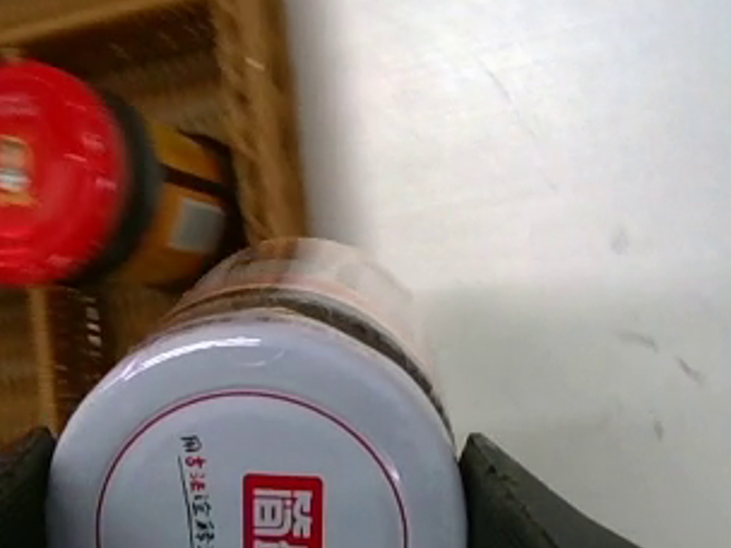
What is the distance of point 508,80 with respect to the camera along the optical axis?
38.7 centimetres

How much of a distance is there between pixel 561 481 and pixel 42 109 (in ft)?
0.786

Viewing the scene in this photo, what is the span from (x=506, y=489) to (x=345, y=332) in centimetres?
3.0

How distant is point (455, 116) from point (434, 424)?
0.280m

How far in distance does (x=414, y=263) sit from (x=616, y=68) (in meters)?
0.108

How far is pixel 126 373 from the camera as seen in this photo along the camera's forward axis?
12.2cm

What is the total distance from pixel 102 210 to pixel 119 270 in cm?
3.8

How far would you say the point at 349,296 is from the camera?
0.153 metres

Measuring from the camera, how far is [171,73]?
41.0 centimetres

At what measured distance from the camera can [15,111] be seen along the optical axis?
10.72 inches

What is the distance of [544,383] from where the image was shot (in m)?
0.378

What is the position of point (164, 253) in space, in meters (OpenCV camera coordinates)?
(-0.069, -0.007, 0.321)

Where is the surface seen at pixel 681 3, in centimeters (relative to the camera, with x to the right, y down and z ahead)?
(11.9, -10.2, 37.5)

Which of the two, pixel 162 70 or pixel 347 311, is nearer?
pixel 347 311

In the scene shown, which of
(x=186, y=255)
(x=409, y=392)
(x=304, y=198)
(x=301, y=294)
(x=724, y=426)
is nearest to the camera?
(x=409, y=392)

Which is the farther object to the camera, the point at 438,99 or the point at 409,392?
the point at 438,99

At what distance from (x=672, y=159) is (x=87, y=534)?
30.1 cm

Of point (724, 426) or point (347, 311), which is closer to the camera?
point (347, 311)

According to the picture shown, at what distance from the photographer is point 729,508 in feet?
1.189

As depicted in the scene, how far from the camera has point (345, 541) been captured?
0.408 ft

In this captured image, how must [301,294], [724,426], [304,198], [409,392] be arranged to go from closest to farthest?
[409,392] → [301,294] → [724,426] → [304,198]

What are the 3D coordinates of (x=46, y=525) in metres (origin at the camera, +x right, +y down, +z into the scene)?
(-0.046, 0.036, 0.130)

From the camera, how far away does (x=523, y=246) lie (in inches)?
15.06
